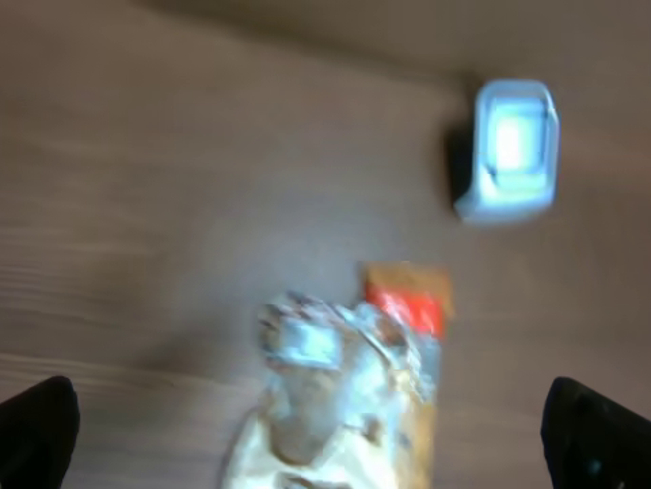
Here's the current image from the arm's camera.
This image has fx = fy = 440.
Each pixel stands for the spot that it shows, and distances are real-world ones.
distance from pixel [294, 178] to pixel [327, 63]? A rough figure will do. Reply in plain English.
The vector from pixel [294, 178] to pixel [327, 63] has a length of 6 inches.
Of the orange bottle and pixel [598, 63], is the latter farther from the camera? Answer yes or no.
I don't see the orange bottle anywhere in the frame.
